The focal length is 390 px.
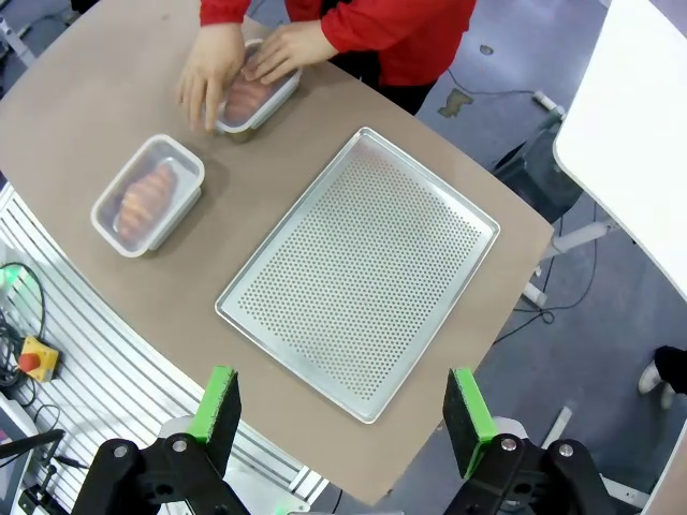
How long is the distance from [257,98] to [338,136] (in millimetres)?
164

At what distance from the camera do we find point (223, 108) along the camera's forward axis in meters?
0.647

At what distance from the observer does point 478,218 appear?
0.657 m

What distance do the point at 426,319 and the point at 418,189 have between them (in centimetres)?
22.2

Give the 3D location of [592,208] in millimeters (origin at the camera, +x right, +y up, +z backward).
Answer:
(1230, 280, -1646)

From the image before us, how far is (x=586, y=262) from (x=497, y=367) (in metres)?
0.698

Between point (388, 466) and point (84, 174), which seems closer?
point (388, 466)

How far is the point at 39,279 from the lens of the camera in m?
0.685

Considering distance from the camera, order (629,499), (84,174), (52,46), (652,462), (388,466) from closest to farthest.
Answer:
(388,466), (84,174), (52,46), (629,499), (652,462)

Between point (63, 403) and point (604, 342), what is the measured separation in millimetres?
2080

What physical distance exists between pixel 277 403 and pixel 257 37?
2.286ft

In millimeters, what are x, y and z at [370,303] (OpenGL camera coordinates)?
(42, -60, -611)

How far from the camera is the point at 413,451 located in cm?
57.6

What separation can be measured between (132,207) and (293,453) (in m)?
0.473

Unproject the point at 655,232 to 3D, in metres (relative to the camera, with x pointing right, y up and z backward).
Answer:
(0.722, 0.076, -0.694)

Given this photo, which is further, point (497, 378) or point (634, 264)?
point (634, 264)

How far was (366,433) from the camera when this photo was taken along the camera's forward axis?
0.574 m

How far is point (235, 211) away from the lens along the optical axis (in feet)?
2.032

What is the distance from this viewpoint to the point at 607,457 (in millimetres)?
1461

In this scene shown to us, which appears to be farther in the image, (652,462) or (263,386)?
(652,462)

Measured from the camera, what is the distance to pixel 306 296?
1.981 ft

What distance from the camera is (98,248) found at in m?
0.584

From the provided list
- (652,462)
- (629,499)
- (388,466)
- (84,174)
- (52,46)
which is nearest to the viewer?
(388,466)
